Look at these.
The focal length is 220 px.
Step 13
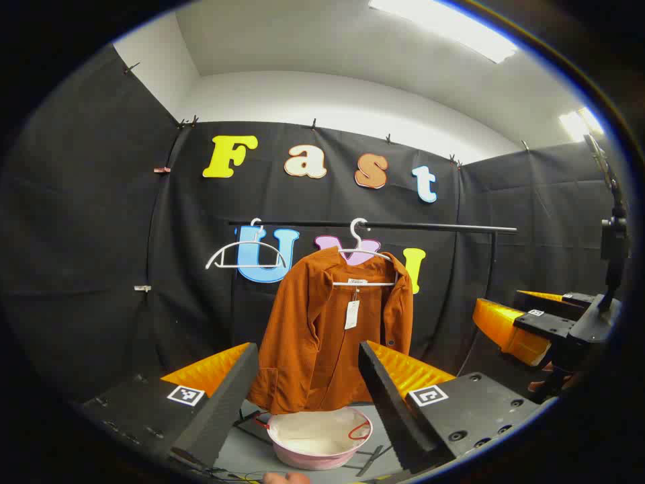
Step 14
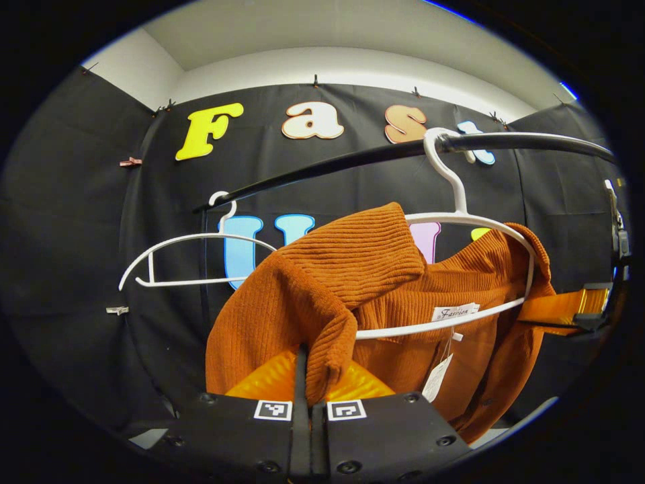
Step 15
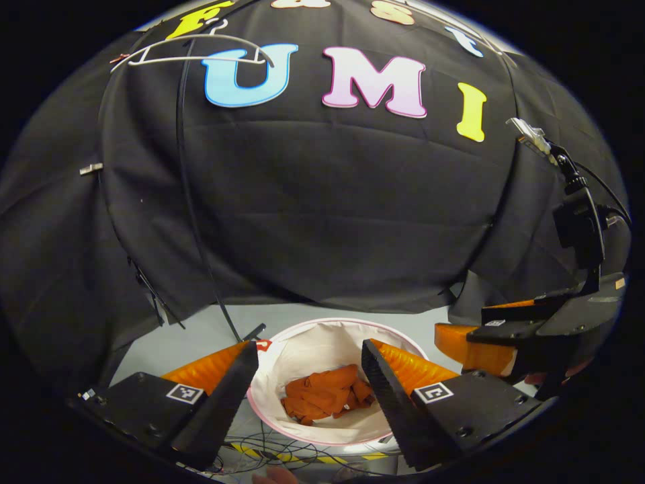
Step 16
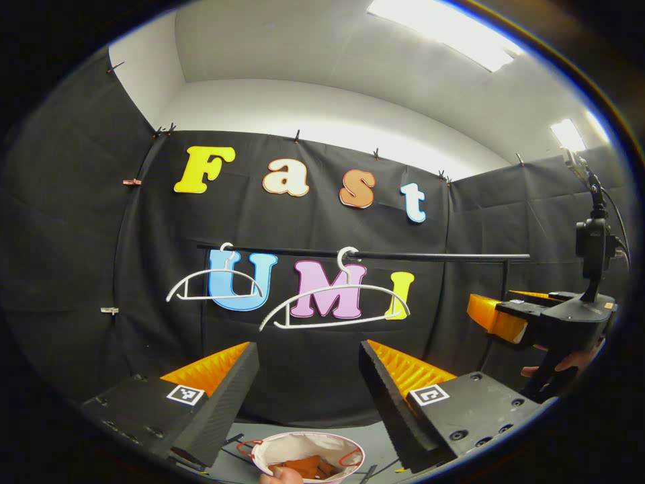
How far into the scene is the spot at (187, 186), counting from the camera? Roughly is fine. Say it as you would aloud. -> Eighty-eight centimetres
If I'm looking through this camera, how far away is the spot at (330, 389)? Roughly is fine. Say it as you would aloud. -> Eighty-six centimetres
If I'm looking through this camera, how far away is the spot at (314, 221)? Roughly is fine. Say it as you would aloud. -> One hundred five centimetres
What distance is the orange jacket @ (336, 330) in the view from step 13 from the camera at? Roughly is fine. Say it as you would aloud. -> Fifty-eight centimetres
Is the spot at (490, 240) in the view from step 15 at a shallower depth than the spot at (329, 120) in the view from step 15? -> Nope
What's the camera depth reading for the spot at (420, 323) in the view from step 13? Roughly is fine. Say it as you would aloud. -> One hundred twelve centimetres
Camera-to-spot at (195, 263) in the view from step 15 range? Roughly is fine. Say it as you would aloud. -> Eighty-seven centimetres
